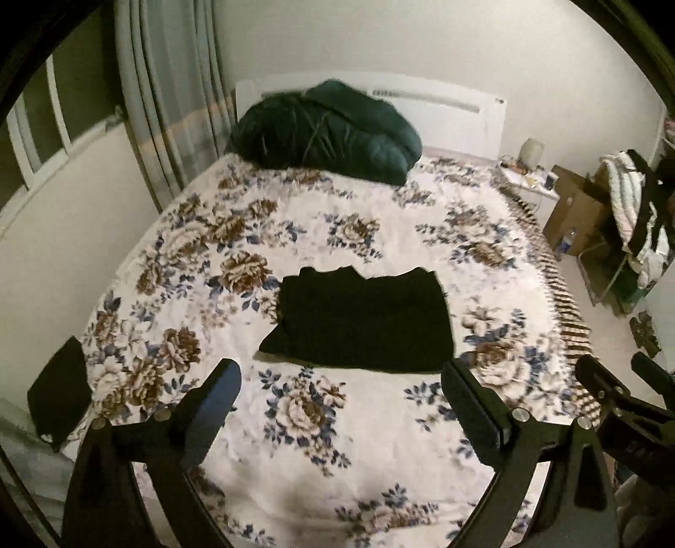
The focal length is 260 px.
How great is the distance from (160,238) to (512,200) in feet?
5.189

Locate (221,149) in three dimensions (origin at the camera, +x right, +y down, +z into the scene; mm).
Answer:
(-786, -905, 1417)

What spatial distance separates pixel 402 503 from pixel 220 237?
0.894 metres

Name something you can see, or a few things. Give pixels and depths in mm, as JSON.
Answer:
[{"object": "black garment", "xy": [362, 322], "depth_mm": 601}, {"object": "dark green duvet", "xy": [324, 130], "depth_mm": 984}, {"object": "floral bedspread", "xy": [338, 425], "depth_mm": 458}]

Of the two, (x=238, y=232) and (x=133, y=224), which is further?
(x=133, y=224)

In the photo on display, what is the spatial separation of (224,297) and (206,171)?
879 millimetres

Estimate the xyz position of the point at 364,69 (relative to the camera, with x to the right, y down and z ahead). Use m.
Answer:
(0.152, -1.322, 1.171)

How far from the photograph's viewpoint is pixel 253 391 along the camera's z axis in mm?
496

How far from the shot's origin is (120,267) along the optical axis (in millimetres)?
722

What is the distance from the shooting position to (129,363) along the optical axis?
515mm

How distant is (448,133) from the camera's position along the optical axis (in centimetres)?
136.1

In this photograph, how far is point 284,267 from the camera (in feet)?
2.342

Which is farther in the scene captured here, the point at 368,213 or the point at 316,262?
the point at 368,213

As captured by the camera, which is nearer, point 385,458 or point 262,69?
point 385,458

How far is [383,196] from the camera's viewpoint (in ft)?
3.173

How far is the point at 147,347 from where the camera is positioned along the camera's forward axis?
54.9 centimetres

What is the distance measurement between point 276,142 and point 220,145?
2.285ft

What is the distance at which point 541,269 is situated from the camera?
0.721 metres
